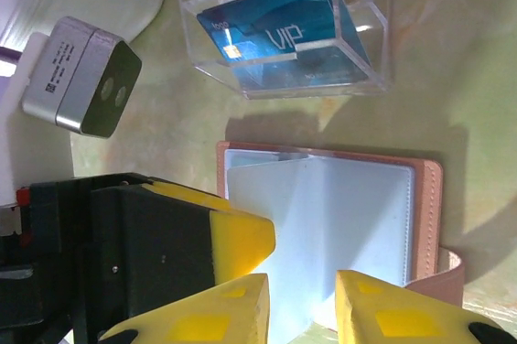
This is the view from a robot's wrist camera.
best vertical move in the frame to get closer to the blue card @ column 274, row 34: up
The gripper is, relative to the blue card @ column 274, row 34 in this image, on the right.
